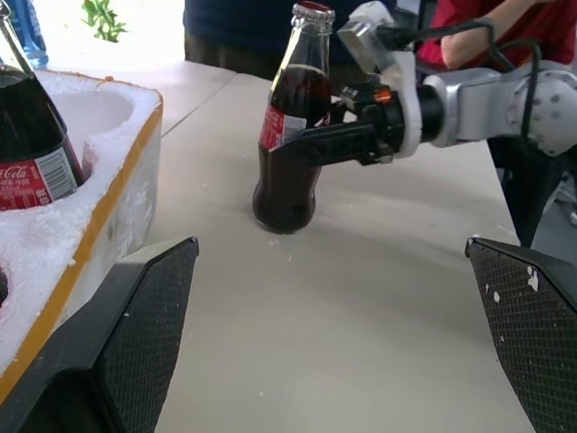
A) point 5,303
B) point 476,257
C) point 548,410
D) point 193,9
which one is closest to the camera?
point 548,410

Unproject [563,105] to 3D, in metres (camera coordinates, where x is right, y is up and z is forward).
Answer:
(0.208, 0.084, 0.294)

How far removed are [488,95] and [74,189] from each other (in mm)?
301

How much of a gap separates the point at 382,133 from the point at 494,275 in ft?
0.725

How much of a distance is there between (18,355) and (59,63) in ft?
1.904

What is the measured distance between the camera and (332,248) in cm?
33.7

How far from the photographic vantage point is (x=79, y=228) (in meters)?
0.177

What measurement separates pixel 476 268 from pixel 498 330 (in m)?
0.017

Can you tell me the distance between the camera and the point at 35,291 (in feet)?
0.494

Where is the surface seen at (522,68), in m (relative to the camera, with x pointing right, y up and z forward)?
(0.187, 0.119, 0.311)

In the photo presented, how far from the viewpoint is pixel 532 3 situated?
86.0 cm

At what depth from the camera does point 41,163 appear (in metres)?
0.190

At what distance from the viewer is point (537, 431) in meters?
0.072

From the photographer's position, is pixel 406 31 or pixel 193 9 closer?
pixel 406 31

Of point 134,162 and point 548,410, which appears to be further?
point 134,162

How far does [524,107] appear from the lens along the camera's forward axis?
304 millimetres

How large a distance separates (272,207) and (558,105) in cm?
23.4

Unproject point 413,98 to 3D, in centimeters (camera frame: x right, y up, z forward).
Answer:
(9.4, 8.8, 29.5)

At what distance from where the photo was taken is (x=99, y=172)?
212 mm

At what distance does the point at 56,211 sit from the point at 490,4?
1.041 meters

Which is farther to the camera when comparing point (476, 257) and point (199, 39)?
point (199, 39)

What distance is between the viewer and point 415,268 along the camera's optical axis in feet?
1.079

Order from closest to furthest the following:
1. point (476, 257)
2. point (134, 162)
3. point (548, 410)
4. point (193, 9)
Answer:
point (548, 410) < point (476, 257) < point (134, 162) < point (193, 9)
